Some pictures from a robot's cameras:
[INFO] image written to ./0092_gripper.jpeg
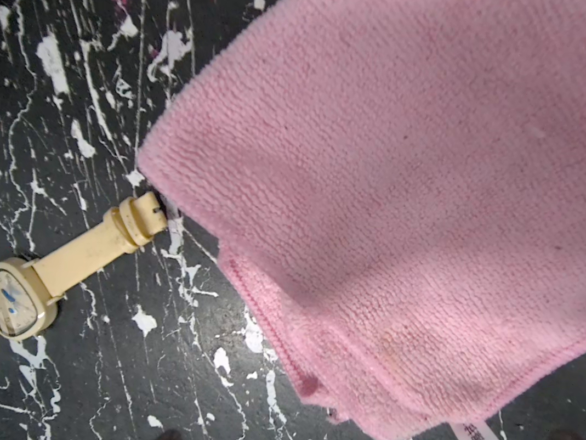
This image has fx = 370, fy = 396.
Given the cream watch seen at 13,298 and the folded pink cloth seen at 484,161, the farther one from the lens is the cream watch.
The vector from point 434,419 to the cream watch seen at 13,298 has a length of 7.6 inches.
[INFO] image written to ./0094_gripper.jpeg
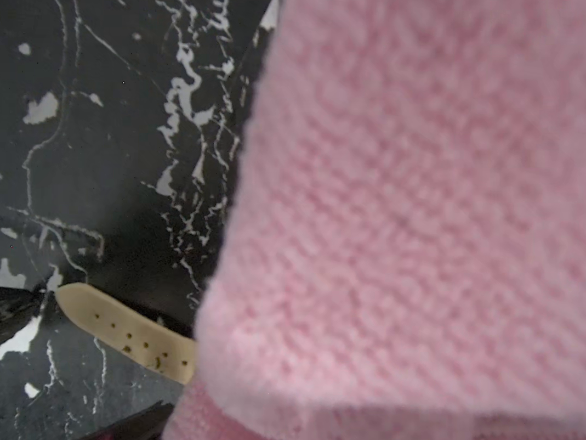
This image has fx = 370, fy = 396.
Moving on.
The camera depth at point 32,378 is 6.3 inches.
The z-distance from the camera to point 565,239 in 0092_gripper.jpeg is 4.1 inches.
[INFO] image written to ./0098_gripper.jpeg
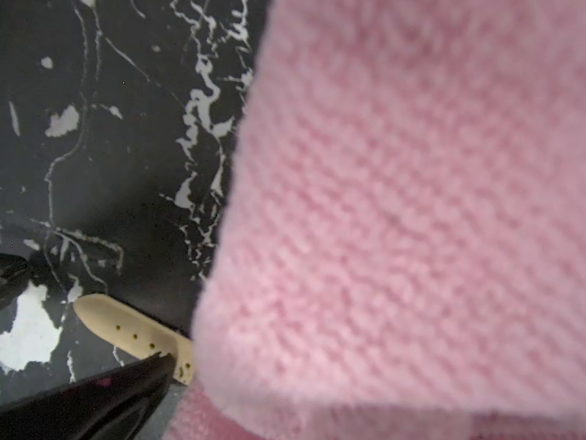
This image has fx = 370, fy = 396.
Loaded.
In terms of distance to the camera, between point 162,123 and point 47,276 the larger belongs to point 47,276.
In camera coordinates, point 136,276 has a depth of 5.3 inches.
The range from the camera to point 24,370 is 6.5 inches.
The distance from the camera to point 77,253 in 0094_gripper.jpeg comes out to 5.6 inches.
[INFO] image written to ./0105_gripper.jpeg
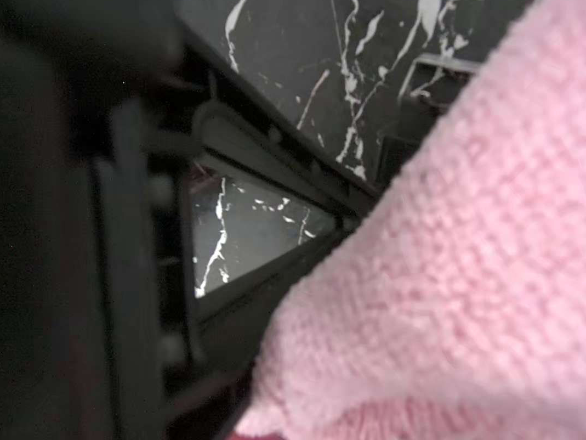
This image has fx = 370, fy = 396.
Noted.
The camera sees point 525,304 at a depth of 1.7 inches.
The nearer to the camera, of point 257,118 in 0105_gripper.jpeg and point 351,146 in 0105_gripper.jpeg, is point 257,118 in 0105_gripper.jpeg.
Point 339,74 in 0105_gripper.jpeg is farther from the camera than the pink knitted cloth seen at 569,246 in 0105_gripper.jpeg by 3.2 inches.
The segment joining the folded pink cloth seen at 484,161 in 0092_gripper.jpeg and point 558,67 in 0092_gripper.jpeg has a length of 1.2 inches.
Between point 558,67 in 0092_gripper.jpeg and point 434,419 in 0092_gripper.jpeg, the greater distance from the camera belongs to point 434,419 in 0092_gripper.jpeg.
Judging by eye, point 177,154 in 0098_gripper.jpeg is 4.8 inches from the camera.
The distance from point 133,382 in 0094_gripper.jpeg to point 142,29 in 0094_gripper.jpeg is 4.2 inches.
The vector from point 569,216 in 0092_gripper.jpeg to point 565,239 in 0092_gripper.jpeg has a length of 0.3 inches.
